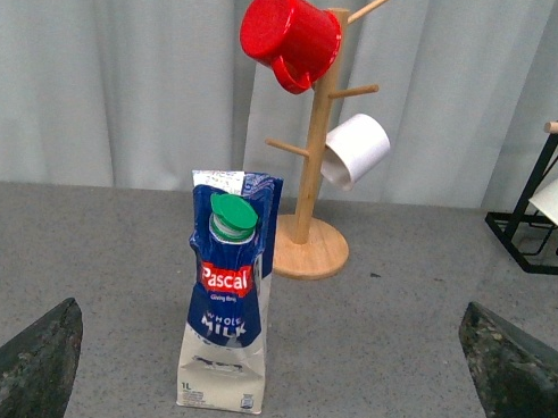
Could you tell me the side and height adjustment to line the gripper up with the red mug? In cm, please. Positive means right and up.

4.8, 1.8

Which way, and how far, should the hand shift sideways to be centered on the green cap? In cm, please. Count right as positive.

-0.4

How much reach is still needed along the approach axis to get level with the red mug? In cm, please.

34.2

If we only count the gripper's forward direction, how far is the green cap from the fingertips? In cm, please.

18.3

